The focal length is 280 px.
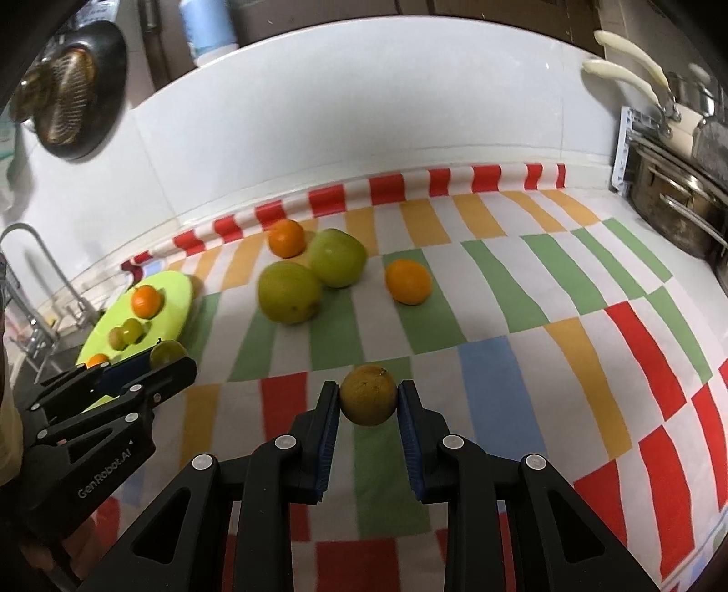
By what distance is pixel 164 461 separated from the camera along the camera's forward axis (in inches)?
5.70

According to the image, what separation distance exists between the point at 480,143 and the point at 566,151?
6.36 inches

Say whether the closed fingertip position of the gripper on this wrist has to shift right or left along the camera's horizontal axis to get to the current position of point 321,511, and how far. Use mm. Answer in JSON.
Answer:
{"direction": "left", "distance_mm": 26}

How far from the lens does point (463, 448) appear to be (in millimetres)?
70

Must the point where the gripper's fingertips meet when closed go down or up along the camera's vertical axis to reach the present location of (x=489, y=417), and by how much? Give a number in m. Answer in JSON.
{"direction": "down", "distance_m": 0.023}

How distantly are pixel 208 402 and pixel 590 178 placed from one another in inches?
22.97

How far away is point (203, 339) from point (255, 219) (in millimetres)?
177

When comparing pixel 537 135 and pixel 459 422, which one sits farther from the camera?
pixel 537 135

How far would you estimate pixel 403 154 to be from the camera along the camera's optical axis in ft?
1.024

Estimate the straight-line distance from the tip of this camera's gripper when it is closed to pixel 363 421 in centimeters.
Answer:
2.4

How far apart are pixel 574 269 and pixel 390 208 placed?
0.222 meters

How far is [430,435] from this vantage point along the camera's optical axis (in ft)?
0.257

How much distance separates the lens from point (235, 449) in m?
0.151

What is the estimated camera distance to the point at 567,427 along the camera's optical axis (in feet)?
0.410

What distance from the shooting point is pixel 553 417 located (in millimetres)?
132

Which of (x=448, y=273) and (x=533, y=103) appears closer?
(x=448, y=273)

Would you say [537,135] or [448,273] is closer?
[448,273]

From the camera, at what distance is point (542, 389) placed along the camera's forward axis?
146mm

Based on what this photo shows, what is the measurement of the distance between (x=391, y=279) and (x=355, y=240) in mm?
45

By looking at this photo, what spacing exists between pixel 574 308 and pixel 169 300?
1.320 feet

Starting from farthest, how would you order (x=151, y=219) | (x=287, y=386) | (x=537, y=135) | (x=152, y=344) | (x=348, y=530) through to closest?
(x=151, y=219) → (x=537, y=135) → (x=152, y=344) → (x=287, y=386) → (x=348, y=530)

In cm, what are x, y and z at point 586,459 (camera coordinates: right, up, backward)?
(12.6, -8.4, -10.7)

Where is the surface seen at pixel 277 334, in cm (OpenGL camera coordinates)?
(-7.1, -1.7, -21.4)

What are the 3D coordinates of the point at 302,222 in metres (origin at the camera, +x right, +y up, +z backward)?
(-0.083, 0.115, -0.338)

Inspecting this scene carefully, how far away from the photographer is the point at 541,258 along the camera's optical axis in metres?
0.227

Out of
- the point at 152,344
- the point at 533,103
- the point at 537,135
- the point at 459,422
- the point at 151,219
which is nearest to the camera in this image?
the point at 459,422

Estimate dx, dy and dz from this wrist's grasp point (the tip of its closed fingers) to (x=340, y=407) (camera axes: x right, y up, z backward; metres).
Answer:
(-0.013, -0.002, 0.018)
